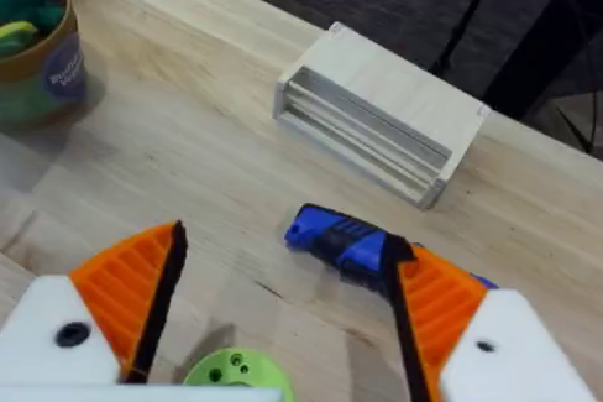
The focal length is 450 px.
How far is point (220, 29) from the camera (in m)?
0.529
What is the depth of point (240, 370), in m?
0.338
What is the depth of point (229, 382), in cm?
33.5
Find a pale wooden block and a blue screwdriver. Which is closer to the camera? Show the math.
Pale wooden block: at (383, 111), depth ≈ 42.3 cm
Blue screwdriver: at (350, 241), depth ≈ 37.8 cm
Comparison: 37.8 < 42.3
Closer: blue screwdriver
